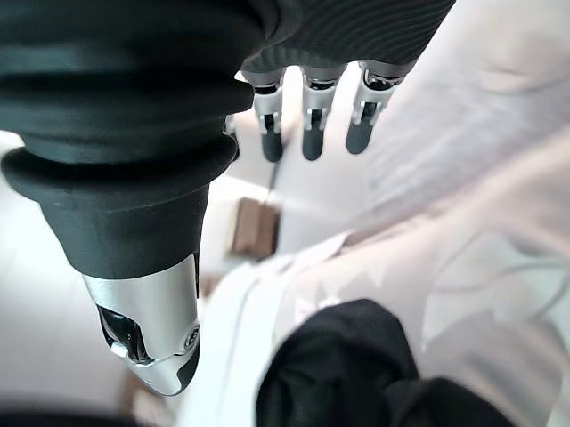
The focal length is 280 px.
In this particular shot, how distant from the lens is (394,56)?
0.096 metres

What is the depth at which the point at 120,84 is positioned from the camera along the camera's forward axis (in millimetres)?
44

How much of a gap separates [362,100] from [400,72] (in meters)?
0.039

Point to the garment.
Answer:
[347, 365]

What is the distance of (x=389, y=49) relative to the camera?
3.57 inches

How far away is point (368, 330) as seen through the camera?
1.237 ft

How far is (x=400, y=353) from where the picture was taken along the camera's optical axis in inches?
13.66

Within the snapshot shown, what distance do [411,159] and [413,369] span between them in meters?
0.917

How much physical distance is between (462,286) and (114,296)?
414 mm

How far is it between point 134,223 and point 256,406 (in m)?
0.480

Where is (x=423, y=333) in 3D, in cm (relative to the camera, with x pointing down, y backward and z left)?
(14.0, -37.3, -19.7)

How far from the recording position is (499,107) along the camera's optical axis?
78.4cm

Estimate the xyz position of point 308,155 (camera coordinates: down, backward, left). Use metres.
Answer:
(-0.045, -0.173, -0.021)

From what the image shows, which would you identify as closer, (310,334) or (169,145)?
(169,145)

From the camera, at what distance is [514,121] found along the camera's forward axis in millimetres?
739

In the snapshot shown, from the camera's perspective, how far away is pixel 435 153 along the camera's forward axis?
96.4 cm

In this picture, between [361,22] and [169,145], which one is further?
[361,22]

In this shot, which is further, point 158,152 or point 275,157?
point 275,157
